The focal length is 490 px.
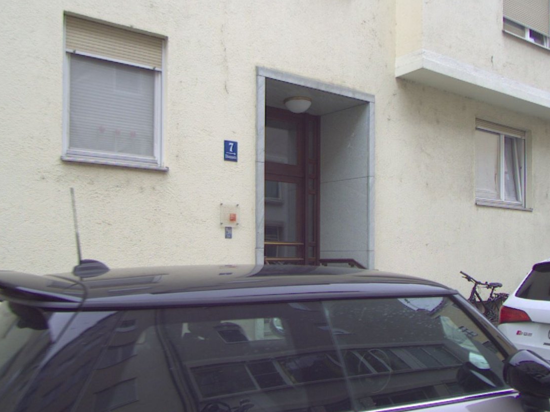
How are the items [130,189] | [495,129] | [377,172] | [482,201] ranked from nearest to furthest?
1. [130,189]
2. [377,172]
3. [482,201]
4. [495,129]

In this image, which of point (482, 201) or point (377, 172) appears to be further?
point (482, 201)

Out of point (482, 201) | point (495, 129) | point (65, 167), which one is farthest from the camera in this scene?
point (495, 129)

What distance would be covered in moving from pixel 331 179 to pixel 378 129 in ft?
3.35

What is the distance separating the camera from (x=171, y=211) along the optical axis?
580cm

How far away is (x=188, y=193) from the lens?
5.96 meters

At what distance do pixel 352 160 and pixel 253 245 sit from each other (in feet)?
7.74

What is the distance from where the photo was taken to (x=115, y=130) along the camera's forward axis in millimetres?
5633

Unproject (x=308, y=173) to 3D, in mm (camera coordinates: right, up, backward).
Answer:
(545, 523, -8402)

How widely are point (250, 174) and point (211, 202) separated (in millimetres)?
683

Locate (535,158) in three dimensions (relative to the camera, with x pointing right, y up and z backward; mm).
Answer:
(5259, 904, -10682)

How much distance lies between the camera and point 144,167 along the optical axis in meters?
5.63

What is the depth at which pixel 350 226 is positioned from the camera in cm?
780

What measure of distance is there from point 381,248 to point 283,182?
2.33 m

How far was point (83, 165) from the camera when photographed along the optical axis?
17.2ft

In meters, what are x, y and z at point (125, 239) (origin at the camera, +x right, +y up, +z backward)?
(-1.69, -0.36, -5.42)

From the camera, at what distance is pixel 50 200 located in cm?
498

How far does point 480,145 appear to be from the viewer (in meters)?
9.96

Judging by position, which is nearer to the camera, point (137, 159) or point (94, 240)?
point (94, 240)

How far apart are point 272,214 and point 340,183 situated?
1.96m

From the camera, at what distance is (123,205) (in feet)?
17.9

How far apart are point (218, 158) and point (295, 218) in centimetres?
225

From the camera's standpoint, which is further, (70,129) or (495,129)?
(495,129)
